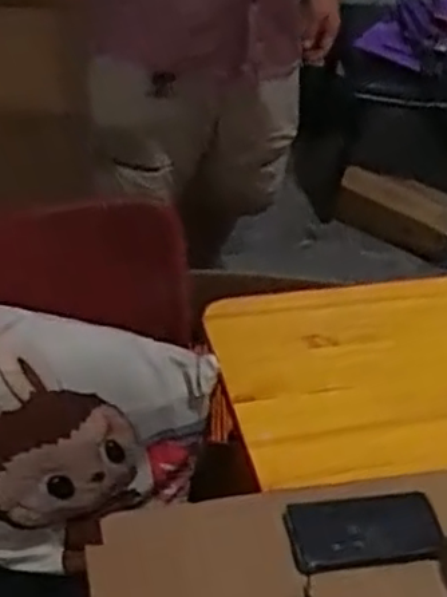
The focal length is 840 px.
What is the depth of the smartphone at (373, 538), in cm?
89.9
